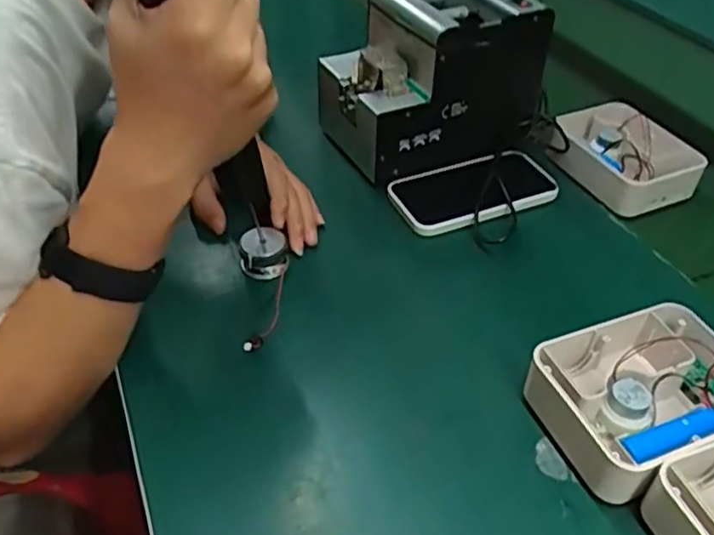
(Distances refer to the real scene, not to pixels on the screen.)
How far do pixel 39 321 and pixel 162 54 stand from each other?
0.19 metres

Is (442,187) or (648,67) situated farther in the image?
(648,67)

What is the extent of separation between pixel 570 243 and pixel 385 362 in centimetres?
19.6

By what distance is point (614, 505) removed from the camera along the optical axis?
0.40 meters

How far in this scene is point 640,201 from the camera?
61.4 cm

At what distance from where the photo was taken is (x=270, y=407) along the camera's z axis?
456 millimetres

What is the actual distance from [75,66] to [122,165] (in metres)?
0.21

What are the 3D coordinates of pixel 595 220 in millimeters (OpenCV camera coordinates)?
(213, -42, 594)

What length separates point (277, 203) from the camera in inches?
21.02

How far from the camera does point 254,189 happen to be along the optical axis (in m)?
0.56

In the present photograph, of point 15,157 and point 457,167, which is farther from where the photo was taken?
point 457,167

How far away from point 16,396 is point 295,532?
0.21 meters

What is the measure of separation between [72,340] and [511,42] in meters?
0.43

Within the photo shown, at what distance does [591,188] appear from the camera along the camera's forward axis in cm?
61.9

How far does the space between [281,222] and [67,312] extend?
0.611 feet

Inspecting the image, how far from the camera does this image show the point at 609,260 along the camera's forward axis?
1.844 ft

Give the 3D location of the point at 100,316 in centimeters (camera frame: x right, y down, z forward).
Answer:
(-15.7, 3.0, 40.9)

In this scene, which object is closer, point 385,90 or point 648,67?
point 385,90

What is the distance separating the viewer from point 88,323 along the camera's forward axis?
0.41 metres

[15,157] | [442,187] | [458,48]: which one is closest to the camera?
[15,157]

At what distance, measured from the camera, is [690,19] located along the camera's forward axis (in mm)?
1383

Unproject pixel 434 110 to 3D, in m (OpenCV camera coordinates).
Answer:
(0.069, -0.141, 0.592)

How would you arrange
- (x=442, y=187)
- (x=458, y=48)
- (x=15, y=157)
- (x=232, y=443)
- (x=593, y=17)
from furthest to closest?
(x=593, y=17) → (x=442, y=187) → (x=458, y=48) → (x=232, y=443) → (x=15, y=157)
